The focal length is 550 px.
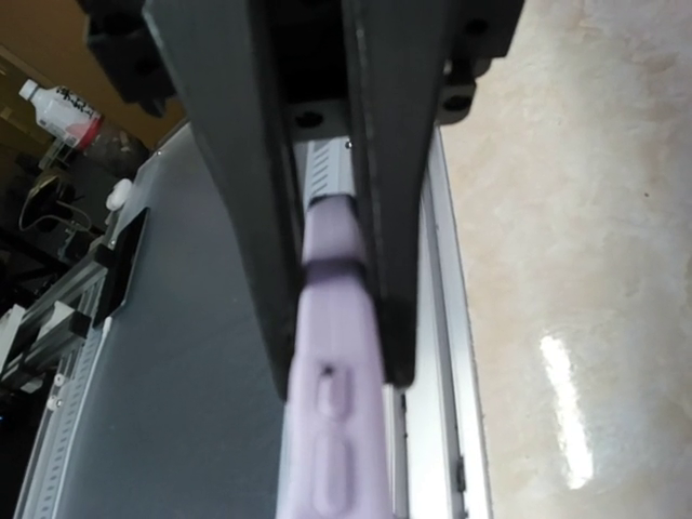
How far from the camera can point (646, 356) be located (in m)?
0.202

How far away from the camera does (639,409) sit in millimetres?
193

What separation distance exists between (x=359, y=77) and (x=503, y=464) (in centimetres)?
18.8

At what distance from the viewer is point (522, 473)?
21.3 centimetres

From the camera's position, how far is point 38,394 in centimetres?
76.0

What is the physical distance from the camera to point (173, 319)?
502 mm

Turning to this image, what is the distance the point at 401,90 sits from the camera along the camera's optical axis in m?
0.088

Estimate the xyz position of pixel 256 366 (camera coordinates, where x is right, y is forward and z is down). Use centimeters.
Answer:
(-5.8, 37.4, 7.3)

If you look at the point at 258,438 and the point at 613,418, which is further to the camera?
the point at 258,438

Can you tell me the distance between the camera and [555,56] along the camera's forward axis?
0.329 m

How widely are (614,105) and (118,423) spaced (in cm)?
46.9

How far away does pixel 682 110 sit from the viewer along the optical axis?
0.243 metres

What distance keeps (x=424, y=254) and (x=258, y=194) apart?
23.9cm

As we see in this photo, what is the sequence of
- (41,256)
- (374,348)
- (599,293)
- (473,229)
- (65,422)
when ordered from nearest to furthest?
1. (374,348)
2. (599,293)
3. (473,229)
4. (65,422)
5. (41,256)

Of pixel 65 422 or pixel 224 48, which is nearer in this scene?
pixel 224 48

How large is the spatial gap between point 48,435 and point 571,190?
613mm

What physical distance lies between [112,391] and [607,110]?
49.1 cm

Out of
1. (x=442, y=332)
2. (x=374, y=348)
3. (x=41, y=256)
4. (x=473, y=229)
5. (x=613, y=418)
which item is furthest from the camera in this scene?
(x=41, y=256)

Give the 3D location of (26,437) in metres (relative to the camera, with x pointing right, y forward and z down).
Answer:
(-0.446, 0.699, 0.252)

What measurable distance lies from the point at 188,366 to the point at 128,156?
55.1cm

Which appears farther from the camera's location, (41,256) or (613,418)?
(41,256)

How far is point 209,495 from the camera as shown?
0.338 meters

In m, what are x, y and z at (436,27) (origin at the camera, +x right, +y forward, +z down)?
(0.016, 0.088, -0.039)
